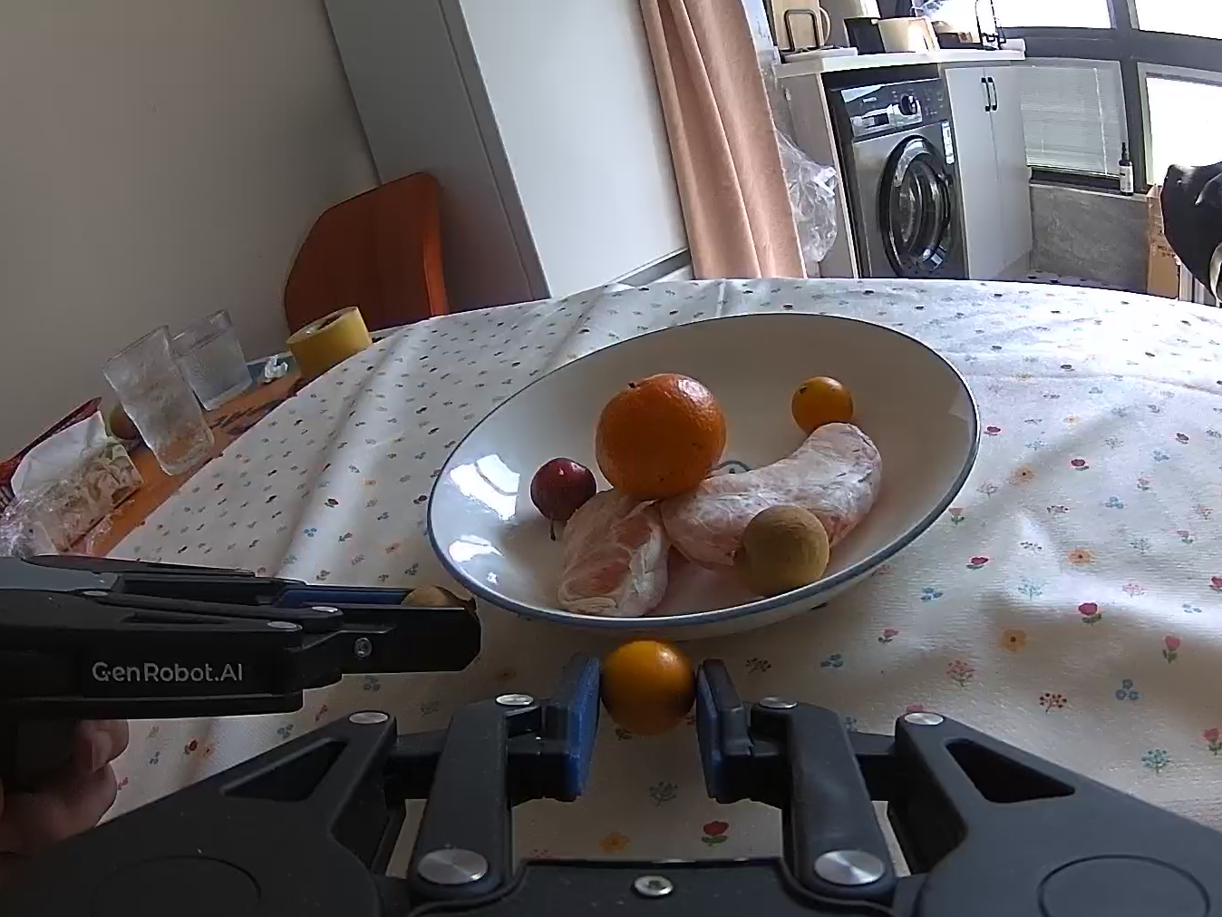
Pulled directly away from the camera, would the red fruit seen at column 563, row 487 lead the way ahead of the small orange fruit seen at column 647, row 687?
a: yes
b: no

a

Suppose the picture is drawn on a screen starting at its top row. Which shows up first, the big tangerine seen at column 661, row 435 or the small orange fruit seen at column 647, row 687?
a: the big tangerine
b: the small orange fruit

a

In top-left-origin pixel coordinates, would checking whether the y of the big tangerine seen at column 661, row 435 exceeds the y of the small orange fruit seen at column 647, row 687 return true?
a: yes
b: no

b

